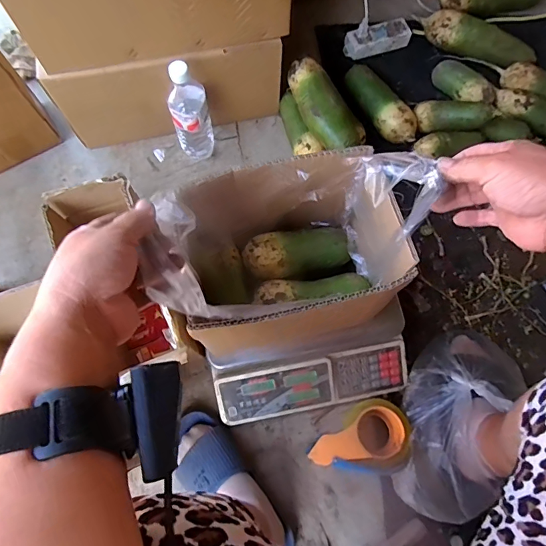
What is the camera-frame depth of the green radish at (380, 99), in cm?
83.1
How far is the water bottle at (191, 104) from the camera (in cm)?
74.7
